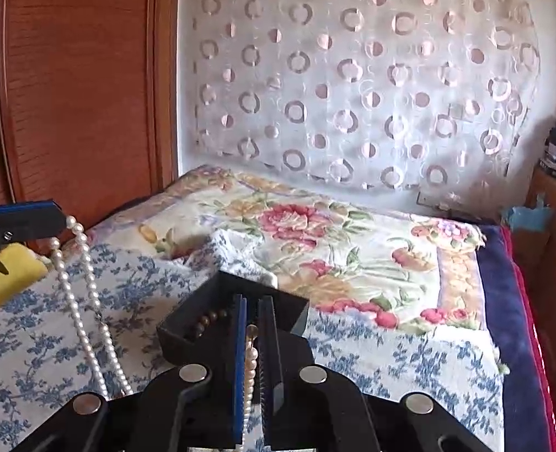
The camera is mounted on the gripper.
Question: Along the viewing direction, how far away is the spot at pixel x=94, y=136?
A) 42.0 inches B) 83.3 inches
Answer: A)

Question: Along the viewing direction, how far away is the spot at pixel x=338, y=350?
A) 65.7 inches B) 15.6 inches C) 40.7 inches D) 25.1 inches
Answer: B)

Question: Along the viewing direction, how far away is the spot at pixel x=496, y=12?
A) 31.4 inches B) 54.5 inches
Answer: B)

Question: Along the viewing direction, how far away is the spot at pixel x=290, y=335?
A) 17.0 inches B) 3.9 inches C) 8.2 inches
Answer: B)

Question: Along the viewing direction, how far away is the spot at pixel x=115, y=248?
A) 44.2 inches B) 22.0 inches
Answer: B)

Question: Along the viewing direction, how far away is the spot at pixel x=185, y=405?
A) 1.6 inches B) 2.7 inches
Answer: B)

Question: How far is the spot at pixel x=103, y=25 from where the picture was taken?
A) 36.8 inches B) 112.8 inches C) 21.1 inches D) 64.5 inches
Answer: A)

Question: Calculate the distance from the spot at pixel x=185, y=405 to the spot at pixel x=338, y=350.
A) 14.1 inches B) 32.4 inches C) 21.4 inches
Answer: A)

